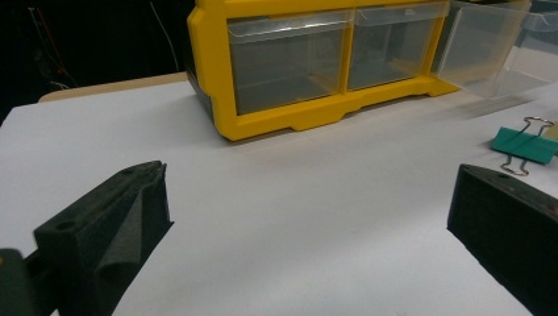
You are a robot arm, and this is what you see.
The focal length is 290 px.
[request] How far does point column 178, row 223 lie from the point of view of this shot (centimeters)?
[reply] 19.3 centimeters
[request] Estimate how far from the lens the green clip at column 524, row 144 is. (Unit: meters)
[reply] 0.244 meters
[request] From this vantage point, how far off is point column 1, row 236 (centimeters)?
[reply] 18.4 centimeters
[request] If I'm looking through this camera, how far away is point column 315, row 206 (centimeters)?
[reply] 20.5 centimeters
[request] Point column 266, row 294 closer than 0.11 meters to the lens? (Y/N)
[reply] N
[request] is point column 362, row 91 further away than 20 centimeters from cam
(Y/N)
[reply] Y
